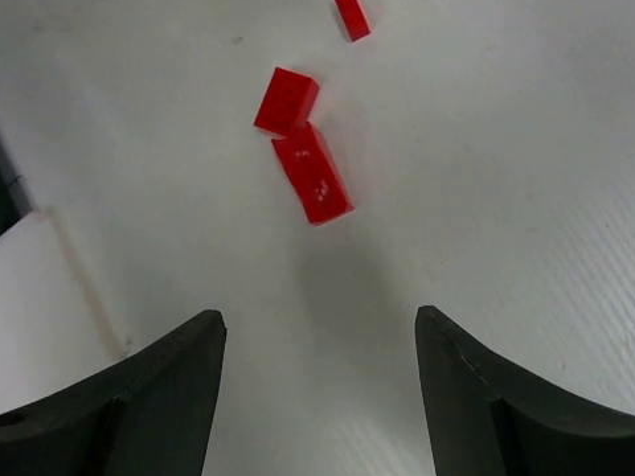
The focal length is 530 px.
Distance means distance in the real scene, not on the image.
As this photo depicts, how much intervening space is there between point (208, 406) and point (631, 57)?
17.3 cm

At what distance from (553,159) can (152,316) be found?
0.163 metres

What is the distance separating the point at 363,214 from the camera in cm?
19.3

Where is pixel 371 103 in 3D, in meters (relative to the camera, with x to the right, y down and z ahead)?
(0.020, -0.050, 0.196)

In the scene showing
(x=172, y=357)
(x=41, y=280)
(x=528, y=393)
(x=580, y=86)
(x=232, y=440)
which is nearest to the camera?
(x=528, y=393)

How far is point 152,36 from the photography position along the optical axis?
226 millimetres

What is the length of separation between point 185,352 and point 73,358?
133 mm

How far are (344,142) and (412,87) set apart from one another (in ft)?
0.103

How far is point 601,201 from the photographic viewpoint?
0.170 metres

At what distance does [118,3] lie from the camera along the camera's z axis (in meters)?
0.233

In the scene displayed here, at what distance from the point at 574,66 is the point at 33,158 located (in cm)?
22.5

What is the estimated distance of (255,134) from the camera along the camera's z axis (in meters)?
0.208

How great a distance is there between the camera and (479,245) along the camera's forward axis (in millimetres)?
180

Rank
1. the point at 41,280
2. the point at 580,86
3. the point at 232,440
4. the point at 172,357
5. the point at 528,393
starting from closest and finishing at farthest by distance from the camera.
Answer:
the point at 528,393 → the point at 172,357 → the point at 580,86 → the point at 232,440 → the point at 41,280

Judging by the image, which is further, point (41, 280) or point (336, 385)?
point (41, 280)

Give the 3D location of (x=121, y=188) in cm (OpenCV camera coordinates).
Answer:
(-8.3, -2.1, 22.4)

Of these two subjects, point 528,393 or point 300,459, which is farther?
point 300,459

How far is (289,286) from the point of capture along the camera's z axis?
0.652 ft

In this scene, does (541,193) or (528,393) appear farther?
(541,193)

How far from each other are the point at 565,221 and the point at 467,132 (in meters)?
0.045

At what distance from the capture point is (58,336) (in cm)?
22.4

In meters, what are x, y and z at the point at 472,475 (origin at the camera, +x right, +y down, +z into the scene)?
(0.026, 0.040, 0.086)

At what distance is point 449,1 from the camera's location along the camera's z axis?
0.191m
